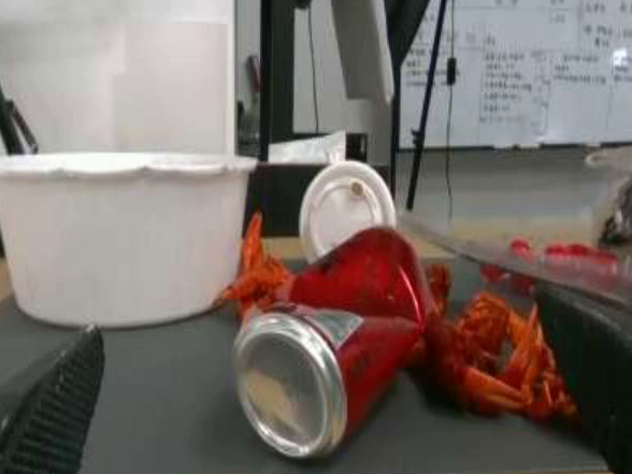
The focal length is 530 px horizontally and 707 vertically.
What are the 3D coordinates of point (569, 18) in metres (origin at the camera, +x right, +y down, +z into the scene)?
(1.229, -0.794, 2.699)

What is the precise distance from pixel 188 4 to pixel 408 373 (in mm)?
615

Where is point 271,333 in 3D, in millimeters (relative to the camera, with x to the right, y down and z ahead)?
(-17, 28, 201)

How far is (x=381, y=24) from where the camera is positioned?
1.340 metres

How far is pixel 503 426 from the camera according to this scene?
0.816ft

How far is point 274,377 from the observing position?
20.8cm

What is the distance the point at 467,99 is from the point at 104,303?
261.0cm

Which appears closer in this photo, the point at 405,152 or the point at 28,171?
the point at 28,171

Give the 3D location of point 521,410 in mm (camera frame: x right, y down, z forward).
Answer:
(99, 63, 256)

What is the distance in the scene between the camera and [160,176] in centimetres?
34.3

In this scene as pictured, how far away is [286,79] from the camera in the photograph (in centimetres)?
95.2

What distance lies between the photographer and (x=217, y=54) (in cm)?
75.0

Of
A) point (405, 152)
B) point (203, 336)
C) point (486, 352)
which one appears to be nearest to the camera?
point (486, 352)

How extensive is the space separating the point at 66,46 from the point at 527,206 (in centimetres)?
270.0

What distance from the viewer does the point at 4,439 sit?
0.075 m

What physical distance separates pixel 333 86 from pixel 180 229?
2569mm

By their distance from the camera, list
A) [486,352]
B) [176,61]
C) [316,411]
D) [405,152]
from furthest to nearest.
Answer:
[405,152] > [176,61] > [486,352] > [316,411]

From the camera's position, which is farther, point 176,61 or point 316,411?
point 176,61

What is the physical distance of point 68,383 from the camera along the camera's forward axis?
94 millimetres

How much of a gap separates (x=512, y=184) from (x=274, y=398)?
9.731 ft

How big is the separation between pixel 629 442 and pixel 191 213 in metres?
0.309

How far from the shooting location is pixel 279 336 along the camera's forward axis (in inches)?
7.89

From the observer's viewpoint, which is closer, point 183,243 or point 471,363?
point 471,363
